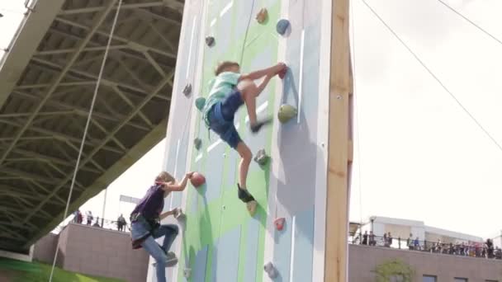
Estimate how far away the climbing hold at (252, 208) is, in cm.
649.2
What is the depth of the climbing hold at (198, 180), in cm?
760.5
